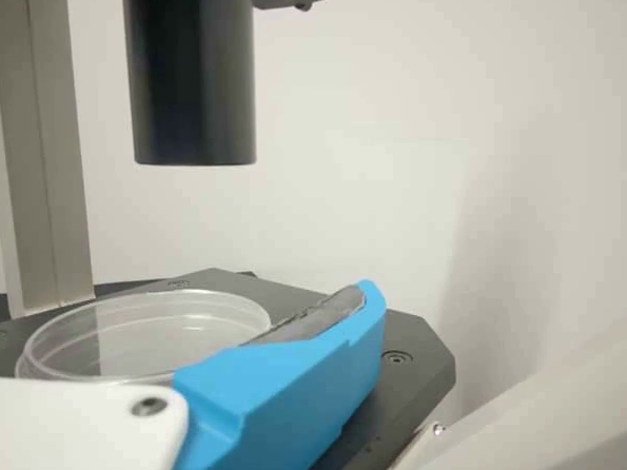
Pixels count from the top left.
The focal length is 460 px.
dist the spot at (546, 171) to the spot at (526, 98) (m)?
0.053 meters or so.
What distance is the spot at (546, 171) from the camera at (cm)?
32.7 centimeters or so.
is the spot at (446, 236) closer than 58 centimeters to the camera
yes
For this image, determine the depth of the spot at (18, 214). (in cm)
Somewhere near 25.6 centimeters.
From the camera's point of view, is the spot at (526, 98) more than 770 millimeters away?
no
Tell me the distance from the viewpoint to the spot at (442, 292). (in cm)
The depth is 39.1 centimeters.
